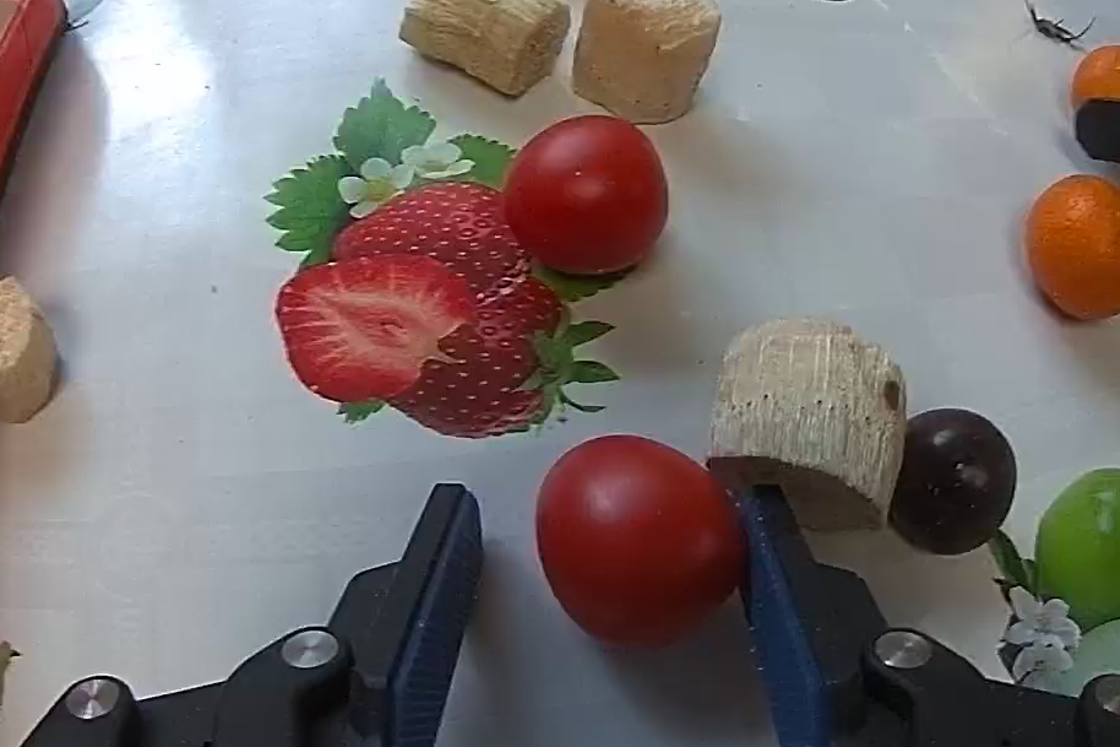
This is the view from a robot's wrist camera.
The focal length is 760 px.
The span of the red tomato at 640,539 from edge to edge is 0.03 m.
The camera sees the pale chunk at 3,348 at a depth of 0.11 m.
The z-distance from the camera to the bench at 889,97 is 0.20 m.
